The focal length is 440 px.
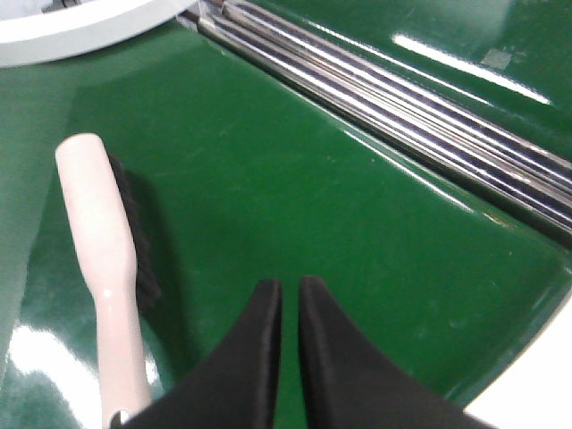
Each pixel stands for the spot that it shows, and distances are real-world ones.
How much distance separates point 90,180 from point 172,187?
0.255 feet

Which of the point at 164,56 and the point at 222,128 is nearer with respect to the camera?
the point at 222,128

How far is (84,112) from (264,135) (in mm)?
187

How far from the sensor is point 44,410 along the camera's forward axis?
29.1cm

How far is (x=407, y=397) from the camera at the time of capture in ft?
0.219

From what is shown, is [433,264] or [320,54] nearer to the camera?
[433,264]

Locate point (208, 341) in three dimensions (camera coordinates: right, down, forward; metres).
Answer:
(-0.056, 0.101, 0.314)

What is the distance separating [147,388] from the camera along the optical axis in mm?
227

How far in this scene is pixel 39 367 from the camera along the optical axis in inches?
12.13

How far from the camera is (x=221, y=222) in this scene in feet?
1.212

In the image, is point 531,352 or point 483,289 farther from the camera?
point 483,289

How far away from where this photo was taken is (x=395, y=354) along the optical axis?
11.98 inches

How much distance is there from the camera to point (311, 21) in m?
0.532

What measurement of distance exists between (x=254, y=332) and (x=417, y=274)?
26.8 cm

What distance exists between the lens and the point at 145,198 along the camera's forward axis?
0.387 m

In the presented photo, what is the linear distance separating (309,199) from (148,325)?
0.161 metres

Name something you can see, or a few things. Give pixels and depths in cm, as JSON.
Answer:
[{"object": "brush", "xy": [104, 241], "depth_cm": 29.6}]

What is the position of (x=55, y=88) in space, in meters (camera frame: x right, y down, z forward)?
(-0.245, -0.118, 0.472)
